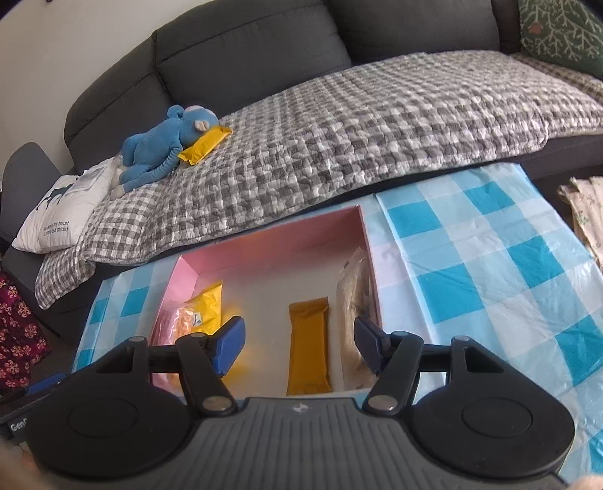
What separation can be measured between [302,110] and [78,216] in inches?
26.01

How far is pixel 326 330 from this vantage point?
257mm

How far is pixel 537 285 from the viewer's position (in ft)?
0.659

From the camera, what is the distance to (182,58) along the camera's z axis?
26.55 inches

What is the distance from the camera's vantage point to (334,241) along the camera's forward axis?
0.333 meters

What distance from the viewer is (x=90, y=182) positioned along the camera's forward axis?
0.680m

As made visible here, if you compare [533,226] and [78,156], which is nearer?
[533,226]

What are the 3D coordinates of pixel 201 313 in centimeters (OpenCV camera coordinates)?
(-10.7, 6.2, 29.0)

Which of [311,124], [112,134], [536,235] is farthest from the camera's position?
[112,134]

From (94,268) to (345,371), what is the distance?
0.579 meters

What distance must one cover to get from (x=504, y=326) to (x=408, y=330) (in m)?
0.093

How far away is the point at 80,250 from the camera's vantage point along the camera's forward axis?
542mm

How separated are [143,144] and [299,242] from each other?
0.591 metres

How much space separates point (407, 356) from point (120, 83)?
1146 mm

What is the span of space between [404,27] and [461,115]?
526 millimetres

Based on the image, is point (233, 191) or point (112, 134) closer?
point (233, 191)

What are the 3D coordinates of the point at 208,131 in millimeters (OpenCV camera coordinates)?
(-218, -303, 610)

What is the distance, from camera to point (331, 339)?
249mm

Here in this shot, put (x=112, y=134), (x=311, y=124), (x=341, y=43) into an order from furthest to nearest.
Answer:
(x=112, y=134), (x=341, y=43), (x=311, y=124)

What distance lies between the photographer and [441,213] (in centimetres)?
30.8

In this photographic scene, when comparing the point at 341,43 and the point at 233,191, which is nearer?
the point at 233,191

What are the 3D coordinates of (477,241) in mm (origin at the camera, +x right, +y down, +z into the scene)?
(196, -17, 263)

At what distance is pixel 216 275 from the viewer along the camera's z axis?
373mm
